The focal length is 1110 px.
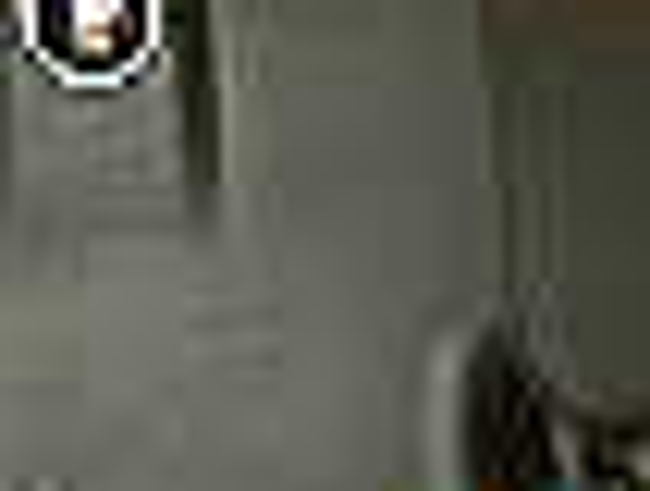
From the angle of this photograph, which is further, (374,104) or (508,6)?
(508,6)

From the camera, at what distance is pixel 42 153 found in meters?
0.443

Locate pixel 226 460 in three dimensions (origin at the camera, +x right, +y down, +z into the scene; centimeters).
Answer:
(-3.7, 8.3, 43.2)

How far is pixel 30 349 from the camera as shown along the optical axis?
1.403 ft

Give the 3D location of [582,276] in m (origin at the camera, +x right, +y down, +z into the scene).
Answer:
(0.123, 0.015, 0.521)

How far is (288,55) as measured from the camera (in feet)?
1.563

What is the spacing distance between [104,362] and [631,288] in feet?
0.825

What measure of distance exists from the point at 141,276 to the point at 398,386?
0.364ft

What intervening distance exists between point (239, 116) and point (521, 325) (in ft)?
0.521

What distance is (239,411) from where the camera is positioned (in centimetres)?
43.7

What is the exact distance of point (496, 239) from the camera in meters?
0.477

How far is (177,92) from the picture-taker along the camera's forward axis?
1.511 feet

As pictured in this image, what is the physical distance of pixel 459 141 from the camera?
486 mm

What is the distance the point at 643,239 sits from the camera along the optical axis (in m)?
0.538

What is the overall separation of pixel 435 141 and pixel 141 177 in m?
0.126

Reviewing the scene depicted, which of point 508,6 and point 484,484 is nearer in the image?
point 484,484

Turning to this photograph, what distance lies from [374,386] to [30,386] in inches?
5.15

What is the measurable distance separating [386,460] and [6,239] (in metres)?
0.169

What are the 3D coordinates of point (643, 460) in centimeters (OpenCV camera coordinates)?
(12.1, 8.1, 41.1)

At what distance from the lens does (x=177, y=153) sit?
456 millimetres
